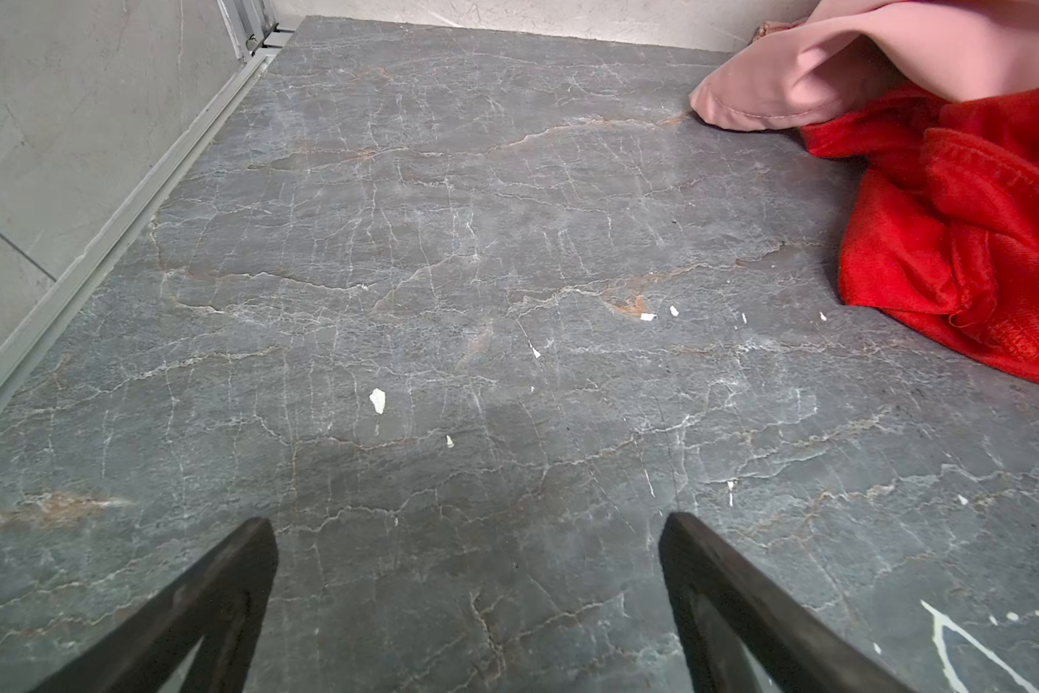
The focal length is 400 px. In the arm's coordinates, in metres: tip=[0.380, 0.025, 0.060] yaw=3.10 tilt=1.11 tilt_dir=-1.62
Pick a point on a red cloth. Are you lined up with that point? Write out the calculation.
Red cloth: pixel (942, 235)
Where the gripper would land, going straight down: (465, 579)
Gap right in the image ≈ 0.221 m
Gap up in the image ≈ 0.122 m
Image right, in the arm's axes = (cos(yaw), sin(yaw)) = (cos(3.10), sin(3.10)) = (-0.999, 0.042)
Image up, in the arm's axes = (-sin(yaw), cos(yaw)) = (-0.042, -0.999)
Move = gap right × image right + gap up × image up = 0.221 × (-0.999, 0.042) + 0.122 × (-0.042, -0.999) = (-0.226, -0.113) m
Goal = tip + move = (0.380, 0.025) + (-0.226, -0.113) = (0.154, -0.088) m
Distance to move = √((-0.226)² + (-0.113)²) = 0.253 m
Lined up (within 0.02 m)? 0.253 ≥ 0.02, so no
